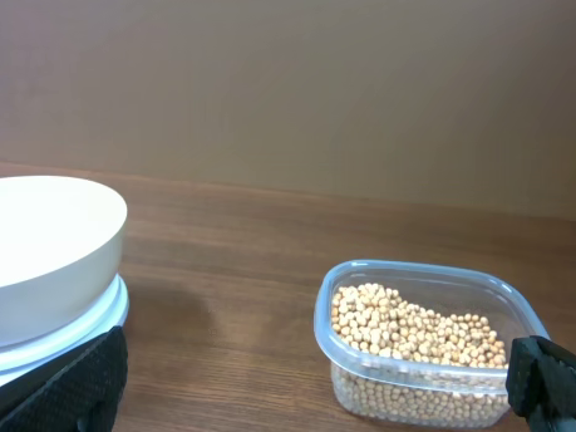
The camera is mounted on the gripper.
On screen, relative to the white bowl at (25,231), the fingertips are lower.
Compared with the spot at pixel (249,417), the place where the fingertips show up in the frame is higher.
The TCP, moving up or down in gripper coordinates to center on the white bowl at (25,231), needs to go 0.097m down.
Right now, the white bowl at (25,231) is 0.370m from the gripper tips.
